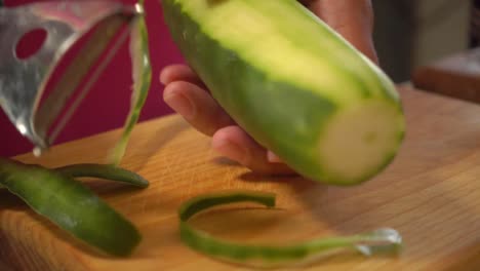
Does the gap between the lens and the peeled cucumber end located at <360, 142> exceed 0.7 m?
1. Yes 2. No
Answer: 2. No
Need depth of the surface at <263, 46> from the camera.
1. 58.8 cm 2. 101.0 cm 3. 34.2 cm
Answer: 3. 34.2 cm
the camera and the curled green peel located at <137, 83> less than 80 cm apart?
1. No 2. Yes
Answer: 2. Yes
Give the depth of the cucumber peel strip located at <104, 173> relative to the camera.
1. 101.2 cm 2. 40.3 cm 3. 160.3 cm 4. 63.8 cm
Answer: 2. 40.3 cm
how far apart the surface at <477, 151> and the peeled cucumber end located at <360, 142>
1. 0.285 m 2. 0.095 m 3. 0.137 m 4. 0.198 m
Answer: 3. 0.137 m
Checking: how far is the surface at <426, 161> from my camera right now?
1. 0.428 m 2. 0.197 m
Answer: 1. 0.428 m
